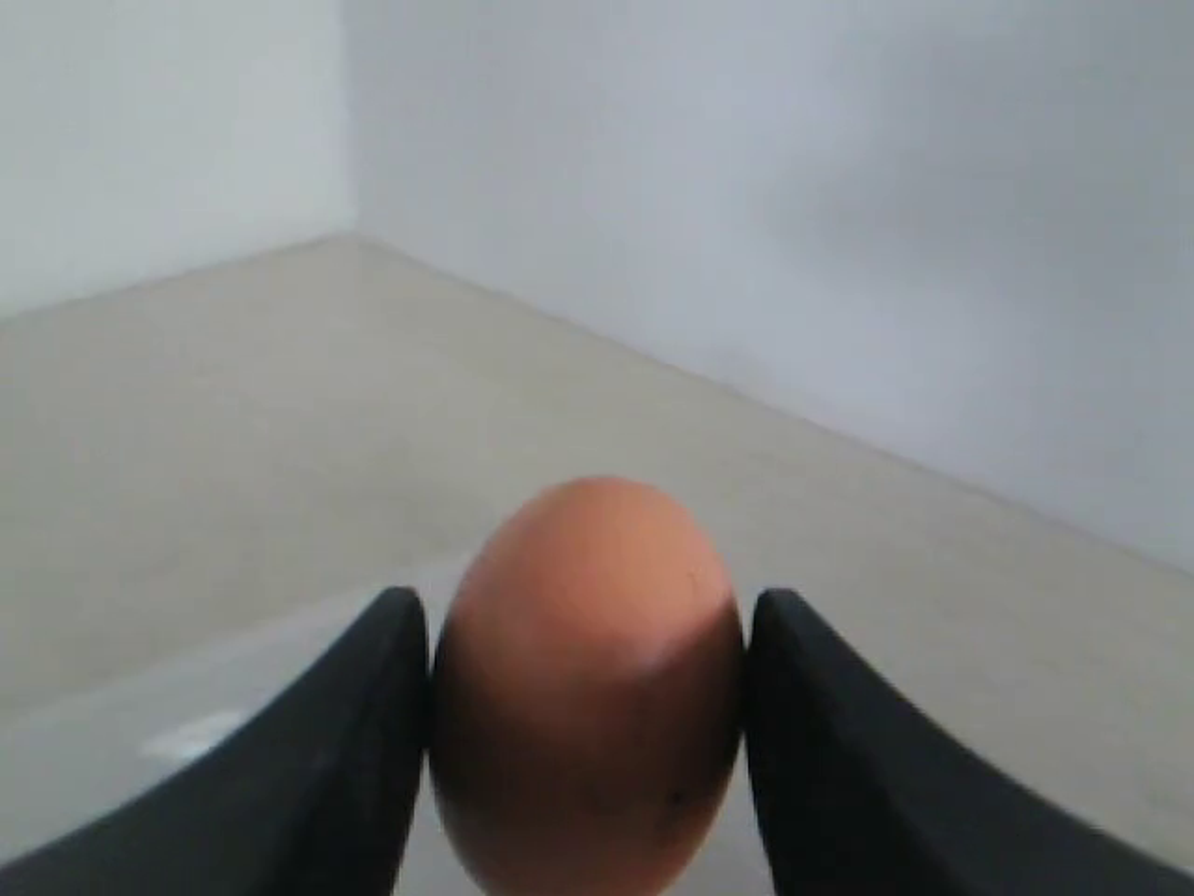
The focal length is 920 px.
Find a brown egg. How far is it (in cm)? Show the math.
Position in the image: (590, 652)
Edges: (434, 681), (738, 694)
Size in pixels = √((738 - 434)² + (694 - 681)²) = 304 px
Actual size ≈ 3.7 cm
Depth = focal length · actual size / size in pixels = 920 · 3.7 / 304 = 11.2 cm
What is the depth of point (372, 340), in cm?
69.5
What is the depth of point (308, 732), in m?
0.082
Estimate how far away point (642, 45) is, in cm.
56.3
